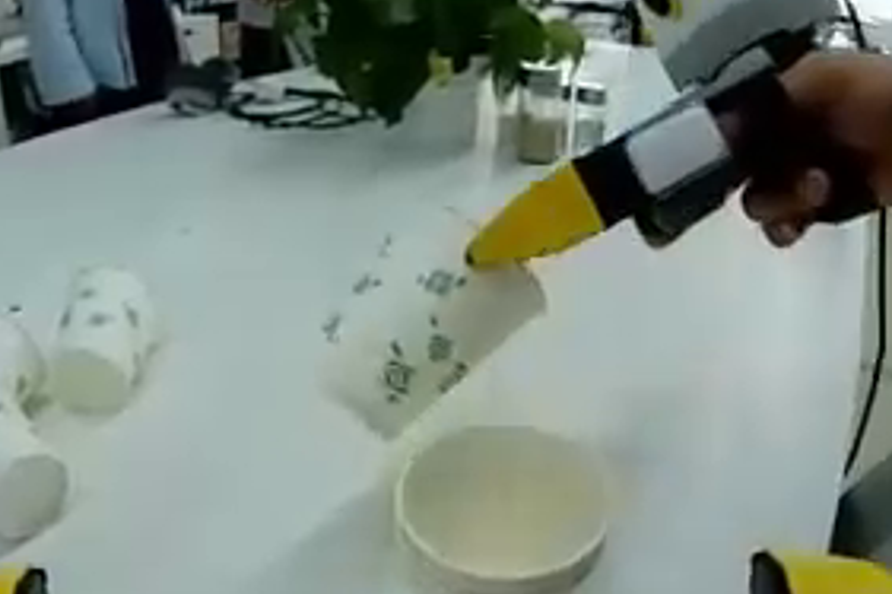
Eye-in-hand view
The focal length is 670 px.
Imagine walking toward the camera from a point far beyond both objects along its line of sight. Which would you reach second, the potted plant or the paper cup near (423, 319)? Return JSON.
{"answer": "the paper cup"}

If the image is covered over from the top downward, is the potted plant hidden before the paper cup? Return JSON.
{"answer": "yes"}

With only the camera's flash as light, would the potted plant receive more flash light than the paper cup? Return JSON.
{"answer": "no"}

